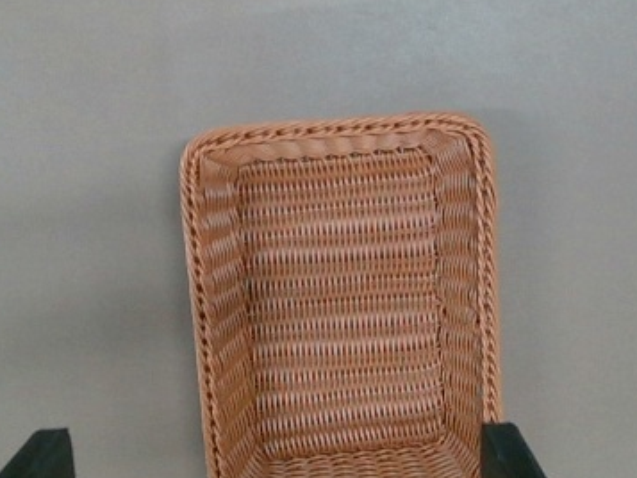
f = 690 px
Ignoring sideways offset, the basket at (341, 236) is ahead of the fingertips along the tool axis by 43.3 cm.
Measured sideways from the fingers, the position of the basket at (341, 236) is 3.0 cm to the right.
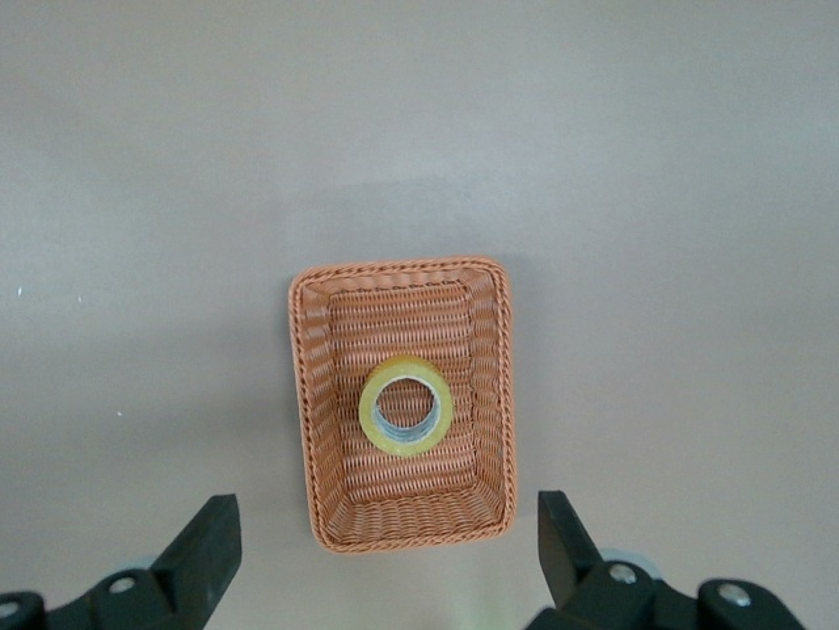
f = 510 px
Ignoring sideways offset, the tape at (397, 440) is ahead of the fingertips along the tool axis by 41.8 cm.
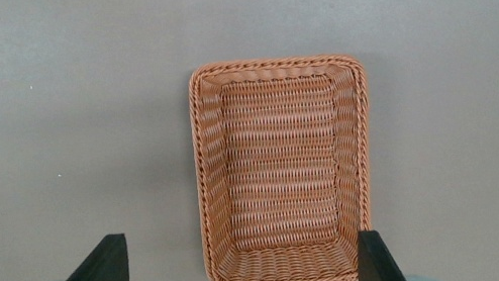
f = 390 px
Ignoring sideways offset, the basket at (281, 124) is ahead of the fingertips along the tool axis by 43.3 cm.
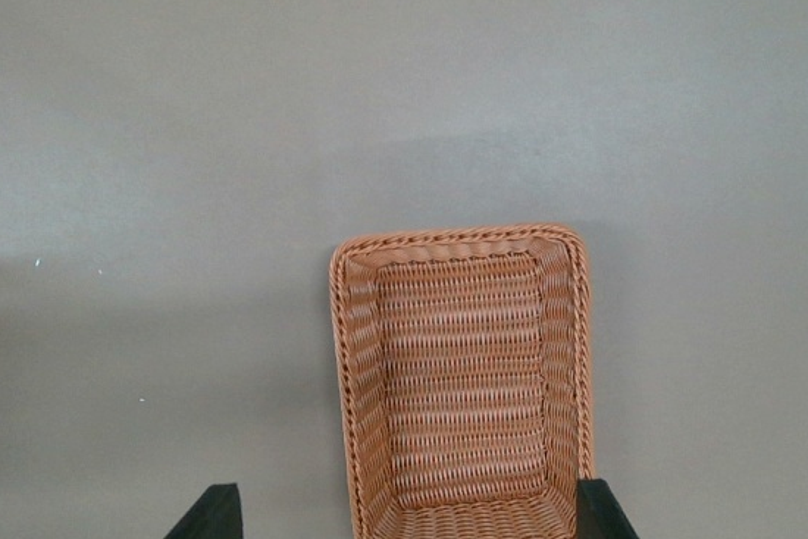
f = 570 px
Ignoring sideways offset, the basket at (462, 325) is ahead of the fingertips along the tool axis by 43.3 cm.
